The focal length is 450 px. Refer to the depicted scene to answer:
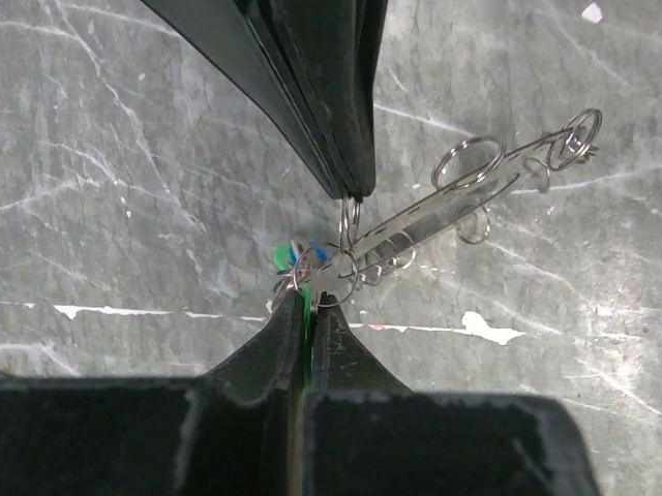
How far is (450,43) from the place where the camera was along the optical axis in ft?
0.82

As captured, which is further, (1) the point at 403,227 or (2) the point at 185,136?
(2) the point at 185,136

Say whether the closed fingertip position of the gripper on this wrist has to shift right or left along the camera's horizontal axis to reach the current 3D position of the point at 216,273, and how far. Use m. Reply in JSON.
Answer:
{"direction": "left", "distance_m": 0.071}

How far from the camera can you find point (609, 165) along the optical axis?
23.3cm

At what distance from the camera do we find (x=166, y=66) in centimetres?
29.7

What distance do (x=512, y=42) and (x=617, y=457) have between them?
0.770ft

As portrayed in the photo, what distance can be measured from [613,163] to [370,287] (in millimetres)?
147

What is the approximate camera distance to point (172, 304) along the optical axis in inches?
12.15

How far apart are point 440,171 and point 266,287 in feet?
0.42

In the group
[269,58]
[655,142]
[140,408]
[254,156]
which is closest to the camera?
[140,408]

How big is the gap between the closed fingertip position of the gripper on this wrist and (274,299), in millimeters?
137

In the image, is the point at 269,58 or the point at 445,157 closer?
the point at 269,58

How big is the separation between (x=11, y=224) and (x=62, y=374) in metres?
0.12

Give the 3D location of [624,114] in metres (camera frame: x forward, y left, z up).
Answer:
(0.229, -0.153, 0.070)

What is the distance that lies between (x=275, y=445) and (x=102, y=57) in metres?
0.34

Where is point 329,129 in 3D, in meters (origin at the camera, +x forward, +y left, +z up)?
(0.103, 0.000, 0.027)

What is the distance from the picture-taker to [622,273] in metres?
0.23

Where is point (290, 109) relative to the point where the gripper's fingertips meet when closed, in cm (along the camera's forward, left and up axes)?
(-5.3, 0.4, 4.8)

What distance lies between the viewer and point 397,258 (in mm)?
264

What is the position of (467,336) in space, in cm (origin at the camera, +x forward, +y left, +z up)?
(25.8, -7.9, -5.1)

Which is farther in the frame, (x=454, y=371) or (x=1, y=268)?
(x=1, y=268)

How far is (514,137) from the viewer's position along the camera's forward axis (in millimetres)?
244

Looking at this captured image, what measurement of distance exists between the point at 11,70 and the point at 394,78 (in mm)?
286

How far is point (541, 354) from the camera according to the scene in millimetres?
248

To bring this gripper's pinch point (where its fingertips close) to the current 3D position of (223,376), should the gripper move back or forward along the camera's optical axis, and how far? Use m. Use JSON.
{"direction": "back", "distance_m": 0.069}

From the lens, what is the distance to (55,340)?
1.110ft

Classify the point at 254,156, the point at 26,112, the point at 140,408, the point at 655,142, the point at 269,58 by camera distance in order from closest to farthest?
the point at 140,408 → the point at 269,58 → the point at 655,142 → the point at 254,156 → the point at 26,112
